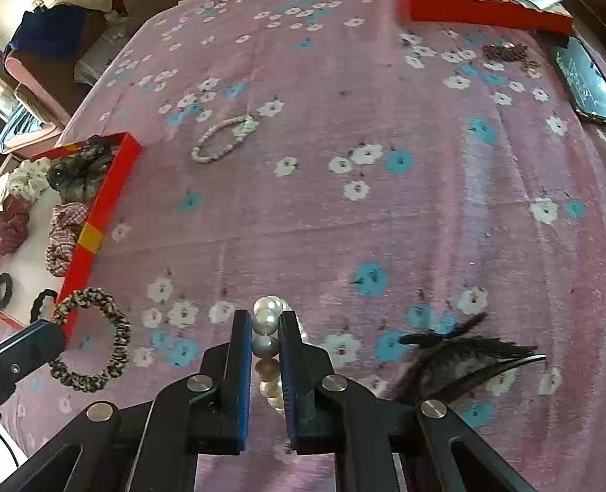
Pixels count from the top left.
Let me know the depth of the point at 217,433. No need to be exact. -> 6 cm
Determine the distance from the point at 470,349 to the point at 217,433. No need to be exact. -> 17 cm
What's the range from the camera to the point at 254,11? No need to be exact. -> 43 cm
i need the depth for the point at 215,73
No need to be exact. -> 37 cm
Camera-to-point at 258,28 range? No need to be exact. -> 40 cm
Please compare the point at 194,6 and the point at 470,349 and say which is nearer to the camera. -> the point at 470,349
